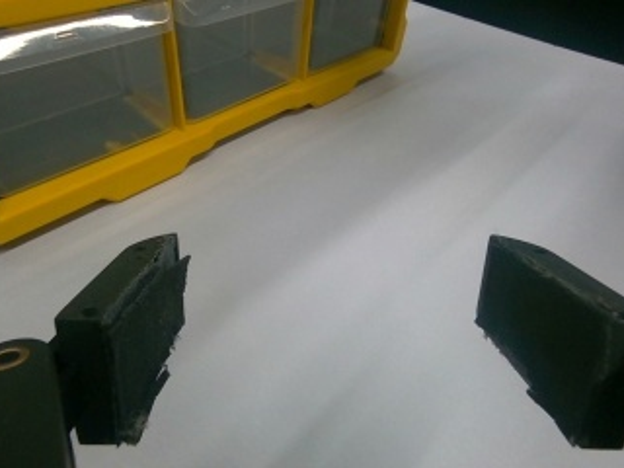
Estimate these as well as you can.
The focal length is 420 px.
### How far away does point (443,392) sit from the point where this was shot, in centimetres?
about 19.9 cm

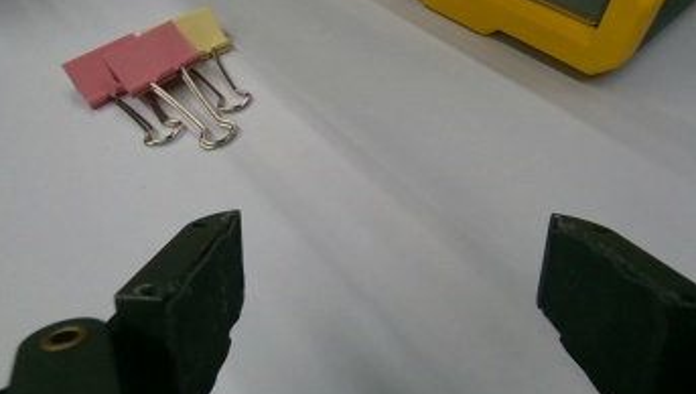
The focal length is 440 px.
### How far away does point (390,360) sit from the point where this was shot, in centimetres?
about 15.4 cm

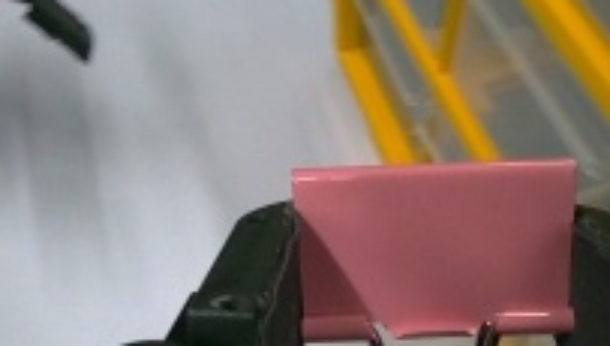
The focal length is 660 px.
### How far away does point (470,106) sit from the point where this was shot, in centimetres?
about 29.6 cm

